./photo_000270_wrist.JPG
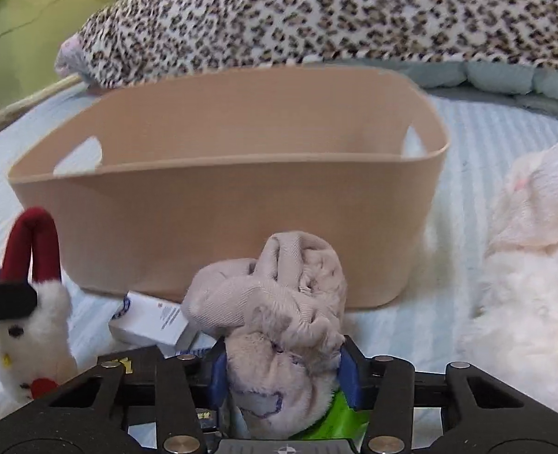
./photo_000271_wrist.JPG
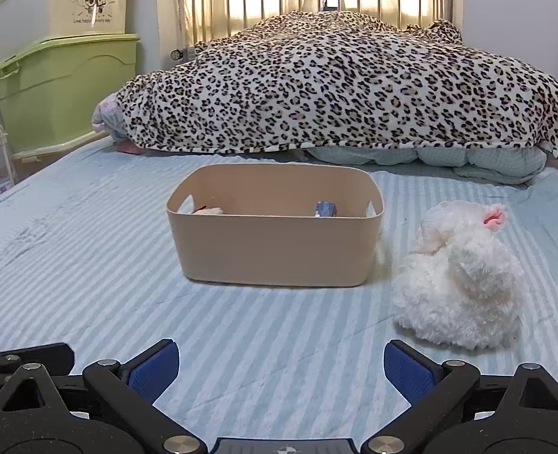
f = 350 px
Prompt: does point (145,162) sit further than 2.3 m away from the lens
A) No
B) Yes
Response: A

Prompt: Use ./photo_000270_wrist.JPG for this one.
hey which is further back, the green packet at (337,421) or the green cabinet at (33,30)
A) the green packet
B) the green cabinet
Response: B

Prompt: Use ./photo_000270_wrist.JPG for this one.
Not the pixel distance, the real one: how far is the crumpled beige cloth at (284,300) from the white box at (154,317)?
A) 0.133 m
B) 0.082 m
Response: A

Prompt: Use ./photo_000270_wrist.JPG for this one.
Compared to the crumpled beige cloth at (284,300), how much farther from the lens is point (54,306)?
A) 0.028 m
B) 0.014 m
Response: A

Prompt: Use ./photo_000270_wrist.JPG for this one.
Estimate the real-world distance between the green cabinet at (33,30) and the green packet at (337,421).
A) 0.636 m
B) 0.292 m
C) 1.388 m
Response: C

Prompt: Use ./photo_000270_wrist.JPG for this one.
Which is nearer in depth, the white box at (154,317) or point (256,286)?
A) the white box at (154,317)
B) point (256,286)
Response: B

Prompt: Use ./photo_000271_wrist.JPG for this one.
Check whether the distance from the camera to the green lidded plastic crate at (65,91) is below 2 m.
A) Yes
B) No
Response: A

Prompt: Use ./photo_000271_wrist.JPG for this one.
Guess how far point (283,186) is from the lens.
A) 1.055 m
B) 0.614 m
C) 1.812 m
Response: B

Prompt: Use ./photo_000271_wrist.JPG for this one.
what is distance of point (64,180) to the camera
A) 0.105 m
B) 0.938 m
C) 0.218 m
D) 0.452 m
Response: B

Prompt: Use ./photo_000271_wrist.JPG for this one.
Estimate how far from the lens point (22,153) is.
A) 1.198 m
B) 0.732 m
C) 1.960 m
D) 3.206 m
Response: A

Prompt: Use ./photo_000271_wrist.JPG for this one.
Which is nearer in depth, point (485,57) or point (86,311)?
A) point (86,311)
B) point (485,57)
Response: A

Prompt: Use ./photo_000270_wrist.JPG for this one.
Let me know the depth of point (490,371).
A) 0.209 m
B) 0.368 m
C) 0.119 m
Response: C

